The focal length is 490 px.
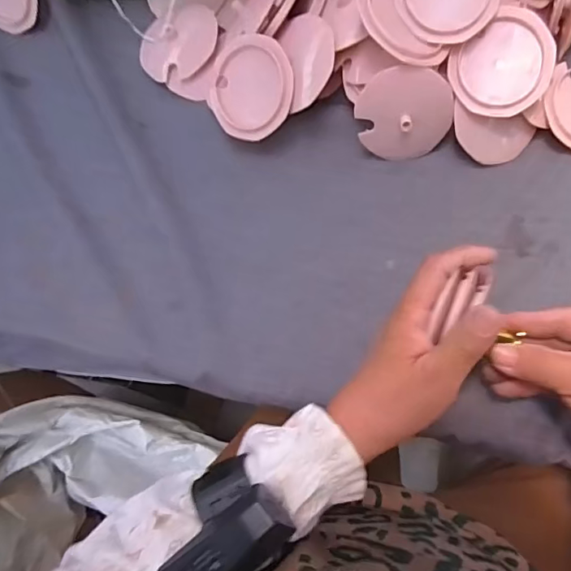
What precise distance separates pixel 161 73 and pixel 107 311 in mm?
215

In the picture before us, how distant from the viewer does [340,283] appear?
1.266 feet

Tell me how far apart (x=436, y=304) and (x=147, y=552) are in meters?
0.217

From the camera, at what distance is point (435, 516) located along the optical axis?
432 millimetres

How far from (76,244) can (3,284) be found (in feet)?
0.286

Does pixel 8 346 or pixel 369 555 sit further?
pixel 8 346

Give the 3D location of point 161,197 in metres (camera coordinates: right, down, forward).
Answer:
(-0.098, -0.070, 0.437)

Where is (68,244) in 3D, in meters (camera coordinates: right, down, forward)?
(-0.175, -0.032, 0.447)

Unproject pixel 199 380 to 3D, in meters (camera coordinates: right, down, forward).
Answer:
(-0.064, 0.075, 0.390)

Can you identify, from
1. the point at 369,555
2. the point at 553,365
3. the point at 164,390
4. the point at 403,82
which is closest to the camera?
the point at 553,365

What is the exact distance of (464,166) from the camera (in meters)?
0.392

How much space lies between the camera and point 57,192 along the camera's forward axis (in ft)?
1.514

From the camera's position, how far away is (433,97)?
37.1cm

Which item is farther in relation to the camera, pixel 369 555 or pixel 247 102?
pixel 247 102

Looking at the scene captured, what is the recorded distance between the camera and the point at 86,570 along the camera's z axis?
27.7 centimetres

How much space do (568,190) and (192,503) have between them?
0.359 metres

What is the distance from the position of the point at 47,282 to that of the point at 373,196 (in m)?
0.287

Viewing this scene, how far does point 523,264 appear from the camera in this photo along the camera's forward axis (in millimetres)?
364

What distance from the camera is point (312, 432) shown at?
282mm

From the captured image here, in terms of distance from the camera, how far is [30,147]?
47.4 centimetres

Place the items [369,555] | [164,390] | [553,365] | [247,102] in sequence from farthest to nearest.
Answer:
[164,390], [247,102], [369,555], [553,365]

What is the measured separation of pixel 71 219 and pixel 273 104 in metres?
0.194
